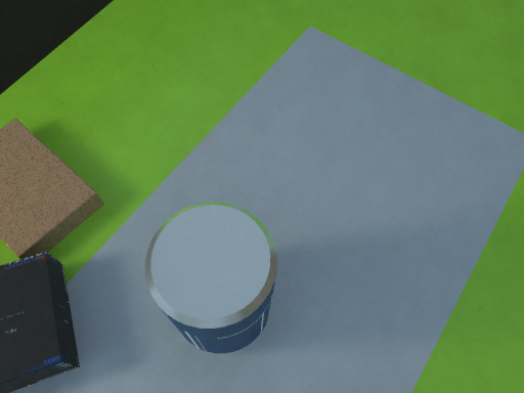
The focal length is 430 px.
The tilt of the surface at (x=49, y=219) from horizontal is 0°.
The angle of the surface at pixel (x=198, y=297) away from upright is 90°.
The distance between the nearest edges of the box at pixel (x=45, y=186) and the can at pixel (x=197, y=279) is 0.099 metres.
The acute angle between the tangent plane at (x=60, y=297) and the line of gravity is 0°.
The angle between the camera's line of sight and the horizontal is 63°.
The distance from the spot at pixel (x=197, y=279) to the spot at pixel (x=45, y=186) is 0.196 metres.
